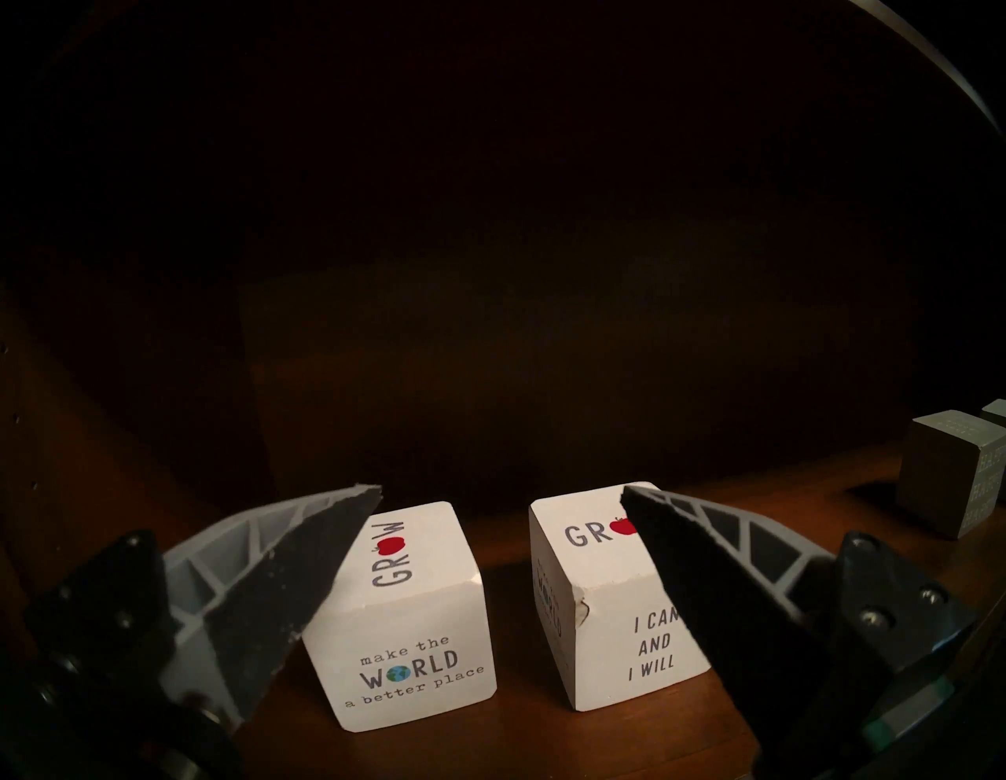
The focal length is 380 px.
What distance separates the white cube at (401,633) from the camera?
approx. 14.7 cm

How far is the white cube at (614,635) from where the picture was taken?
approx. 14.8 cm

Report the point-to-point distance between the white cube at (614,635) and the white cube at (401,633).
approx. 8.8 cm

